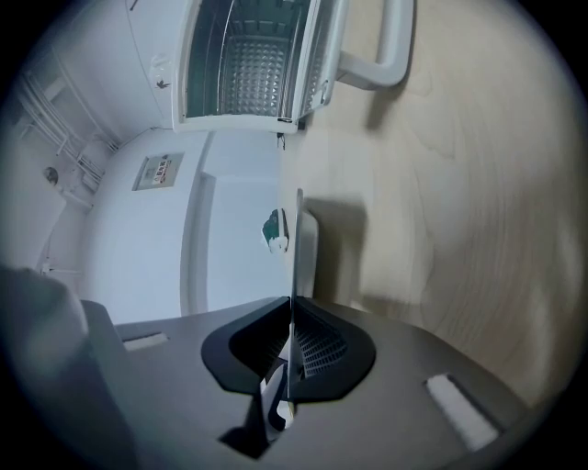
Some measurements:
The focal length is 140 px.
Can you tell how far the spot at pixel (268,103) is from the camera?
34.5 centimetres
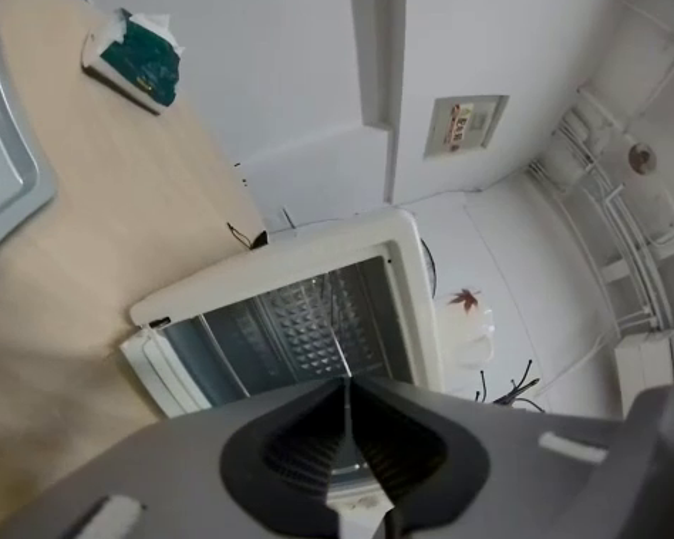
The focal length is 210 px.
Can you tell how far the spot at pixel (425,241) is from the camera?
153.9 centimetres
